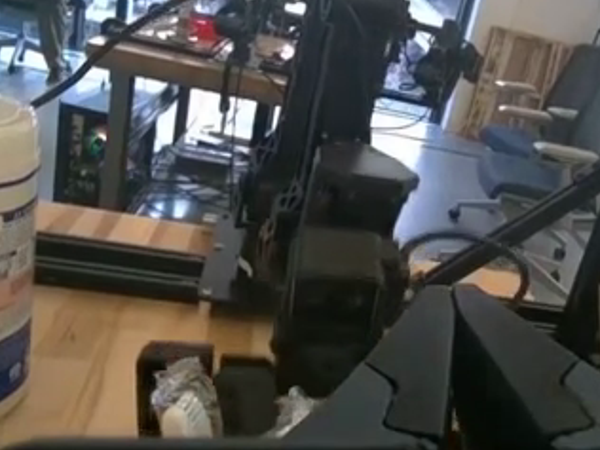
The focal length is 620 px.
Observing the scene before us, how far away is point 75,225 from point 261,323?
0.266 metres

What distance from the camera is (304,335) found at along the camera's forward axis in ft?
1.051

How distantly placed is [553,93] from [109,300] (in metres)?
2.903

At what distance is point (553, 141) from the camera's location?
267.5cm

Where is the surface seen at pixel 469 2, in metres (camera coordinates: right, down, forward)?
(1.279, -1.679, 4.443)

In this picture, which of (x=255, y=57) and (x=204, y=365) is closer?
(x=204, y=365)

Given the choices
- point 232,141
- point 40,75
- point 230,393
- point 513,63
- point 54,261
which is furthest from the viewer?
point 513,63

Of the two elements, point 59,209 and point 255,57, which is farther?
point 255,57

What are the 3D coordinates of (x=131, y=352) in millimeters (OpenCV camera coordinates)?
(-141, 109, 563)

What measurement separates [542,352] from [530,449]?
16 millimetres

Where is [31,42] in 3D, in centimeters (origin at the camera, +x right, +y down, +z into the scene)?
(-166.4, -115.4, 412.5)

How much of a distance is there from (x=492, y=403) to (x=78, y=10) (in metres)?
4.222

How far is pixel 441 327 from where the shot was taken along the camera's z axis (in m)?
0.085

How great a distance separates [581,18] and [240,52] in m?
3.495

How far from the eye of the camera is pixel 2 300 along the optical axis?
431 mm

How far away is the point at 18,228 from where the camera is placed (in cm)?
42.0

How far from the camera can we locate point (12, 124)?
0.408 metres

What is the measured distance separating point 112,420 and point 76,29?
12.707 ft

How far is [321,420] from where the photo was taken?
0.061 meters

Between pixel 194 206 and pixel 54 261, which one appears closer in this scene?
pixel 54 261

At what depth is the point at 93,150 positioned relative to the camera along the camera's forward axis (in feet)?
7.727

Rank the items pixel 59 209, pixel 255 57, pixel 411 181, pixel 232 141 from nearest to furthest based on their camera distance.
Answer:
pixel 411 181 < pixel 59 209 < pixel 255 57 < pixel 232 141

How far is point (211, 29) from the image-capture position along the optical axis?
197.9cm
